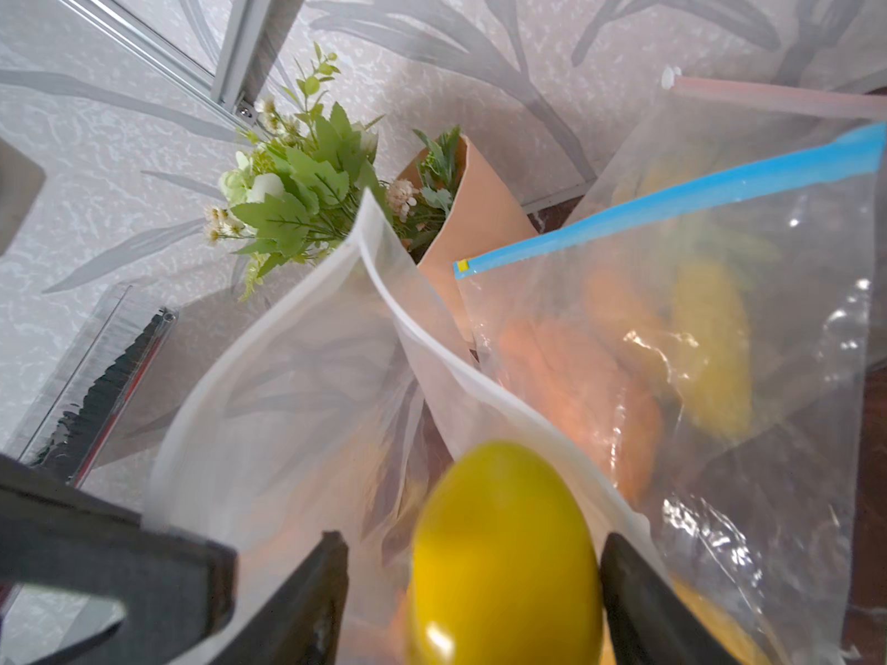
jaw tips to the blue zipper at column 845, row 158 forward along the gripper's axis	65mm.
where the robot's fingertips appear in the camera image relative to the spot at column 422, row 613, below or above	Above.
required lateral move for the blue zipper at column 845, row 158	Right.
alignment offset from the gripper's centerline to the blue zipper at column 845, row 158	Right: 116mm; up: 82mm.
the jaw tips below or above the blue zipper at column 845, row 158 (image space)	Below.
